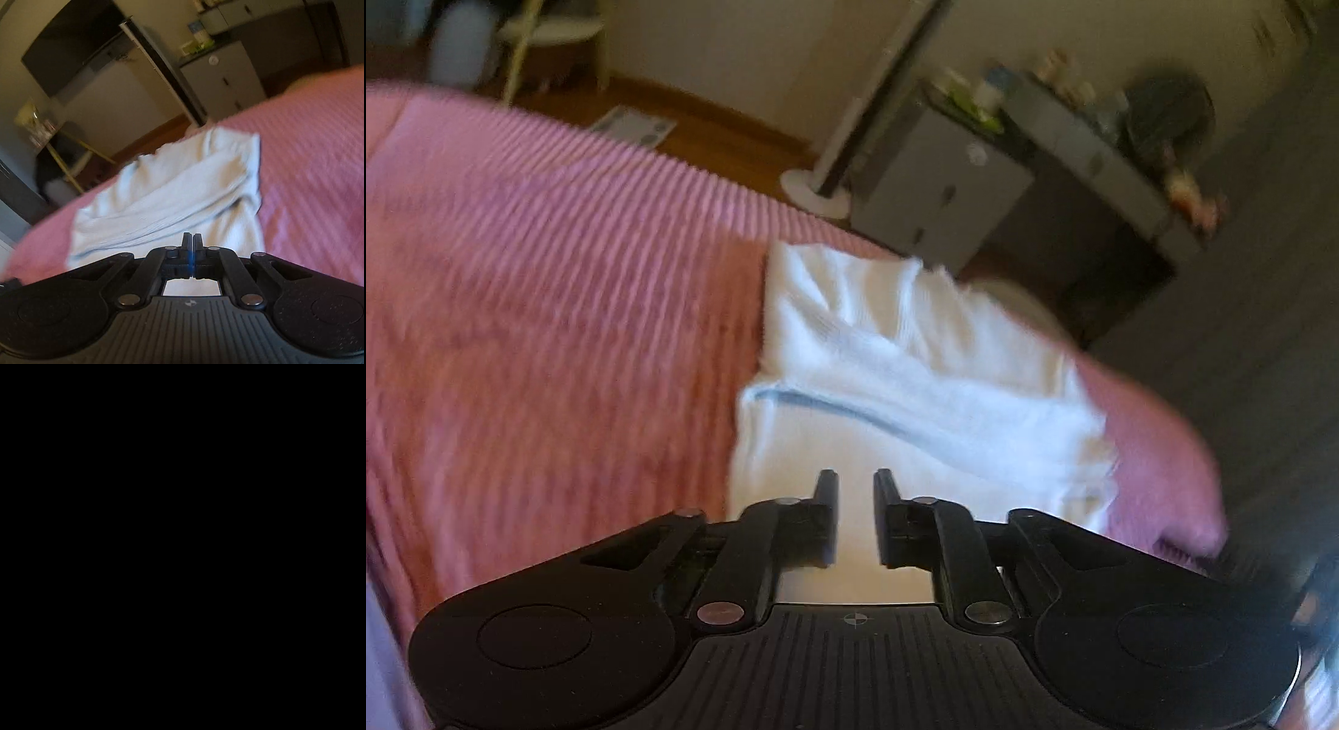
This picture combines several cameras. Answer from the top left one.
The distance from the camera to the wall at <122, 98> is 165 centimetres.
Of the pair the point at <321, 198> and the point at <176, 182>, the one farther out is the point at <176, 182>.
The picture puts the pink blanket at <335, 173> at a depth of 20 centimetres.
